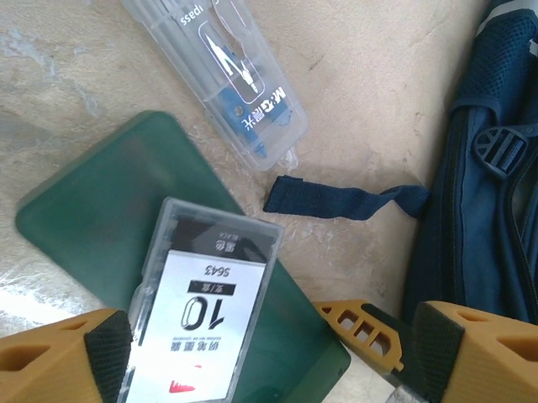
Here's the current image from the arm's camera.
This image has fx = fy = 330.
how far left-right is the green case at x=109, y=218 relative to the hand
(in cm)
left 6.1
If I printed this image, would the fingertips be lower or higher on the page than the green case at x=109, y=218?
lower
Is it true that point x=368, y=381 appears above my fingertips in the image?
no
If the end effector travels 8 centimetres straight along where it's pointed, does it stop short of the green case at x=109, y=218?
no
